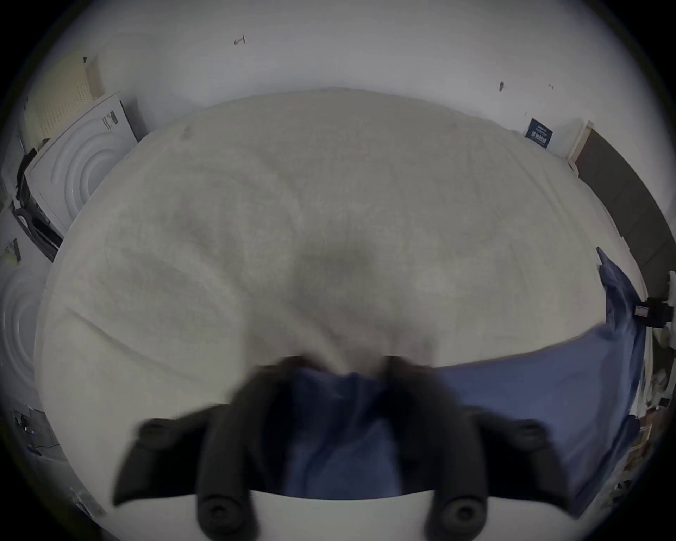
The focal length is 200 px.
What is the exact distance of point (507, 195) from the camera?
19.4 cm

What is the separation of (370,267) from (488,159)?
32.5 centimetres

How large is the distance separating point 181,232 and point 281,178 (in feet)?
0.36

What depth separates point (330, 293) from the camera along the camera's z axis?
125mm

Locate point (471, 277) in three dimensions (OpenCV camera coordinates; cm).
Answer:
(10.2, 0.5, 13.3)

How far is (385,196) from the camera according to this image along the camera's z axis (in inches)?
6.73

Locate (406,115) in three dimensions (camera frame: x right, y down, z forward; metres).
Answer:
(0.141, -0.326, 0.322)

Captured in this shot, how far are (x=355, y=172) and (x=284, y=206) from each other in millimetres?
81

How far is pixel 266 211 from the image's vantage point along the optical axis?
158 millimetres

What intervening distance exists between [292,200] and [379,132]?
0.20 m

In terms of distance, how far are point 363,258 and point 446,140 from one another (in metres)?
0.30

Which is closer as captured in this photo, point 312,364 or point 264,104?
point 312,364

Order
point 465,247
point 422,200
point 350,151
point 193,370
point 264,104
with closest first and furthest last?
point 193,370 → point 465,247 → point 422,200 → point 350,151 → point 264,104

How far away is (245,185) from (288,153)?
72 millimetres

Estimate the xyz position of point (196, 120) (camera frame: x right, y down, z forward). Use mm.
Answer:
(-403, -427, 368)

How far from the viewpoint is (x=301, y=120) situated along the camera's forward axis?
27.7 centimetres

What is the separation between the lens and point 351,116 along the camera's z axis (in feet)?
0.95

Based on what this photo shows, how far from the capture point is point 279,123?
272 mm

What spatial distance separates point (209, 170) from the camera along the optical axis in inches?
7.79

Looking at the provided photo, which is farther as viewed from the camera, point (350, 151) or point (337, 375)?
point (350, 151)

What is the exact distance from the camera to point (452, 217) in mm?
162

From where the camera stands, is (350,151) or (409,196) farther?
(350,151)

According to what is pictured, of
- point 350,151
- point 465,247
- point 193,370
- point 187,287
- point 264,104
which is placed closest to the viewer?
point 193,370
